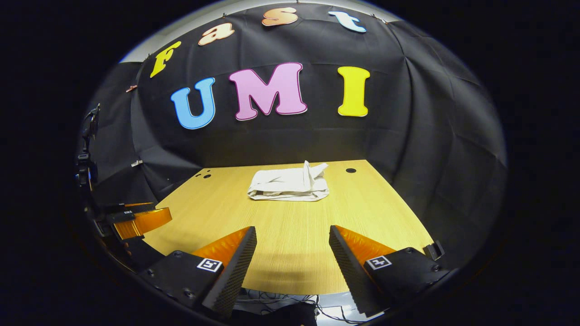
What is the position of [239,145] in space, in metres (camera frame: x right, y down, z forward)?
(-0.295, -0.137, 0.790)

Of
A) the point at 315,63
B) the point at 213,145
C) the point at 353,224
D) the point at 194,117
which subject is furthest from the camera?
the point at 213,145

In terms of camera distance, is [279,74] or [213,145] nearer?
[279,74]

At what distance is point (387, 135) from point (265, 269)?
2.959 feet

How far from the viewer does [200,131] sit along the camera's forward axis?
0.72m

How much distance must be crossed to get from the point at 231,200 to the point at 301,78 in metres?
0.71

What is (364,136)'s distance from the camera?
726 millimetres

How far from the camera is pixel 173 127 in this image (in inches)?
27.08

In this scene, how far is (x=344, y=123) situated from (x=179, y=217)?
0.95 m

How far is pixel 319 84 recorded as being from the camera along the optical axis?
0.58m

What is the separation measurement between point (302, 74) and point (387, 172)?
32.48 inches

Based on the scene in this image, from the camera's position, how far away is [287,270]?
0.885 feet

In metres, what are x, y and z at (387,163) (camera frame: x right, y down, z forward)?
(0.613, -0.021, 0.774)

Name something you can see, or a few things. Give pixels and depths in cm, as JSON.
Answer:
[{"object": "trousers", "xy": [290, 184], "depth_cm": 57.3}]

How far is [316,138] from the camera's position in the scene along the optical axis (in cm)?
75.5

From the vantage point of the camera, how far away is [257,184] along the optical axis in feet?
1.90

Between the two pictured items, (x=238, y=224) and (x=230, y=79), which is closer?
(x=238, y=224)

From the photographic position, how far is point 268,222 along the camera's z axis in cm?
44.6
